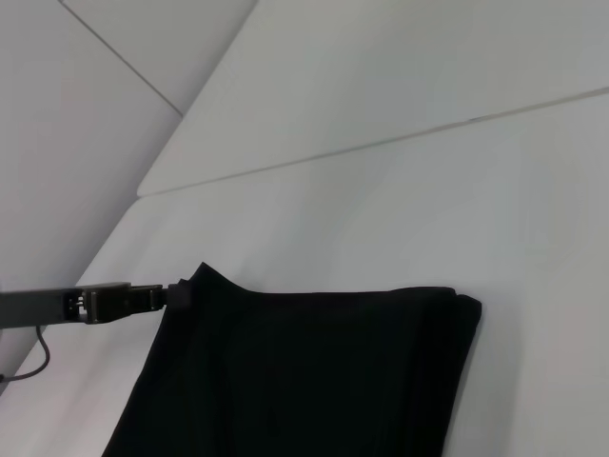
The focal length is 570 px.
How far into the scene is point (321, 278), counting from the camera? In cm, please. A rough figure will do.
45 cm.
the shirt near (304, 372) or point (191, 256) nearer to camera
The shirt near (304, 372).
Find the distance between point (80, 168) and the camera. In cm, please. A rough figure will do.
88 cm.
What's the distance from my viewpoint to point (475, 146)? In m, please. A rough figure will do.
0.43 m.
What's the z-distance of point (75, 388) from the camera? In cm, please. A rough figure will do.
62 cm.
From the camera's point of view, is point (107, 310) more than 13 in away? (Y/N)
Y.
